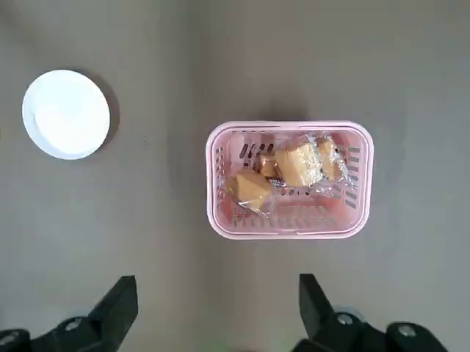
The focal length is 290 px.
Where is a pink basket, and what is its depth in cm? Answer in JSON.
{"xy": [304, 215], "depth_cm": 57.5}
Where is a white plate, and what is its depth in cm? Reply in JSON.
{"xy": [66, 109], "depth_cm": 60.4}
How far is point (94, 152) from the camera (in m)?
0.622
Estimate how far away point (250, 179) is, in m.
0.530
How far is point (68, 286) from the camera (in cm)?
67.1
